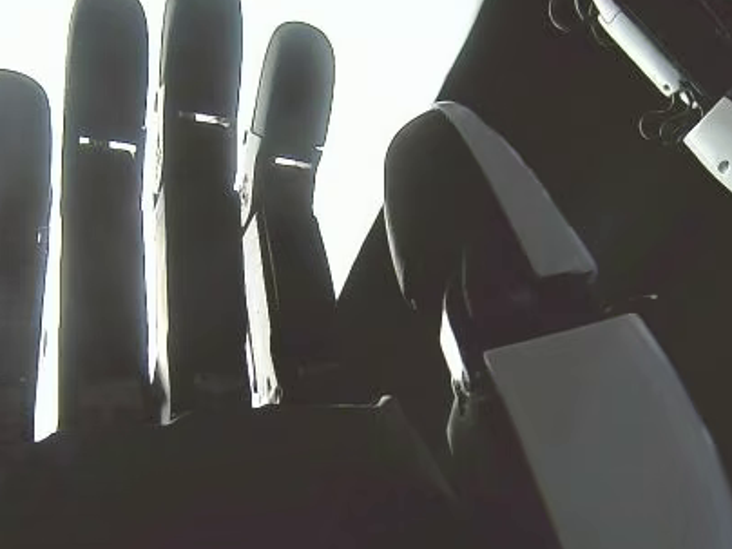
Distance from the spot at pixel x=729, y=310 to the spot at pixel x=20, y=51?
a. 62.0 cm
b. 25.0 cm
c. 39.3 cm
a

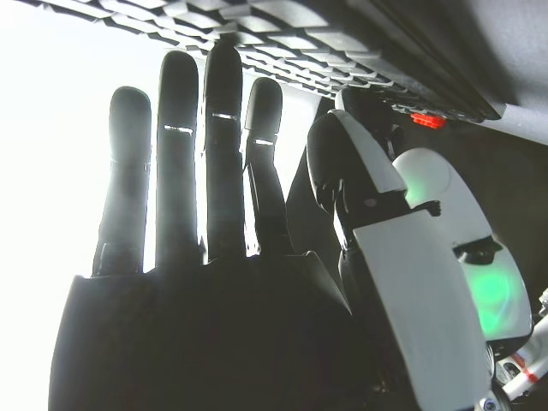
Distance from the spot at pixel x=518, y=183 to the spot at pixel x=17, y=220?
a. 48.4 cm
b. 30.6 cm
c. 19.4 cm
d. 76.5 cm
d

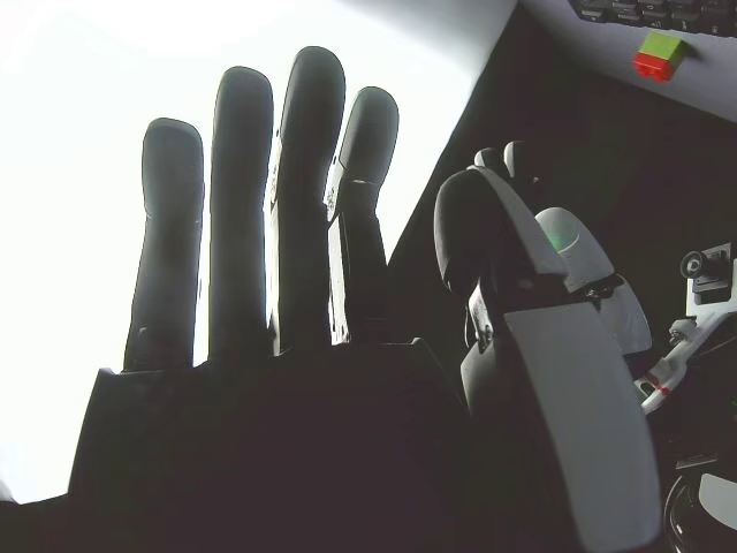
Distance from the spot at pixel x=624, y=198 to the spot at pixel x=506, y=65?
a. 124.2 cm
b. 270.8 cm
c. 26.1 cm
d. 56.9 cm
c

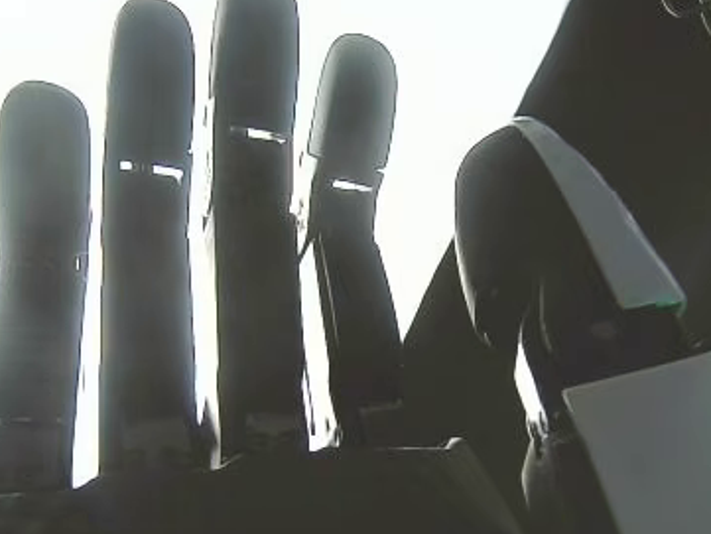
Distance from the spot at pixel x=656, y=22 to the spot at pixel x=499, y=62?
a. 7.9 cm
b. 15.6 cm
b

